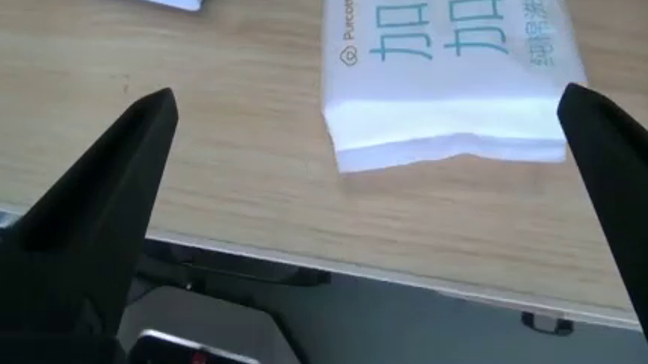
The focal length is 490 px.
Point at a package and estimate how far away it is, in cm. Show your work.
Pixel: (452, 64)
Opposite edges: (325, 12), (567, 12)
Span in the image = 567 - 325 = 242 px
True span ≈ 10.4 cm
Distance = focal length × true span / span in the image = 490 × 10.4 / 242 = 21.1 cm
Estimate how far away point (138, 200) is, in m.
0.097
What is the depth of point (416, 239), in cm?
24.9
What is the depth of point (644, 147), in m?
0.097
